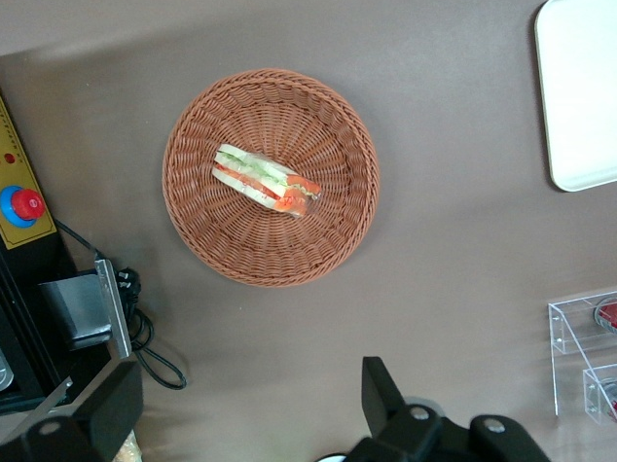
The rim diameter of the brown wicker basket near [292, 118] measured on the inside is 10.8 in.
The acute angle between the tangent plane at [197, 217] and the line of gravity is 36 degrees.
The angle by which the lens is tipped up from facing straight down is 15 degrees.
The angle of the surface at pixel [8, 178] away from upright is 4 degrees.
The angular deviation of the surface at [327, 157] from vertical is 86 degrees.
